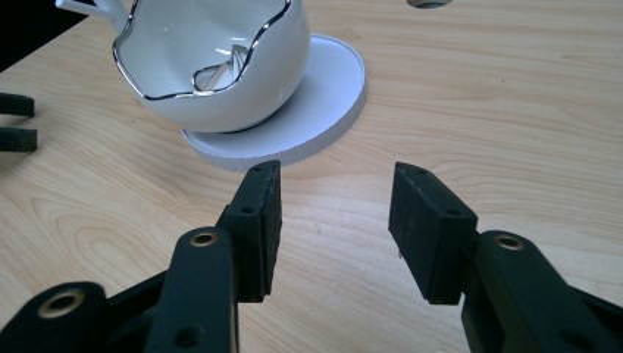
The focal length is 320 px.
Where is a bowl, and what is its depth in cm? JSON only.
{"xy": [210, 55], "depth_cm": 28.0}
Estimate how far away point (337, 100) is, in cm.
25.1
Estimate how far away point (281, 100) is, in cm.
23.1
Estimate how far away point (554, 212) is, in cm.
17.8
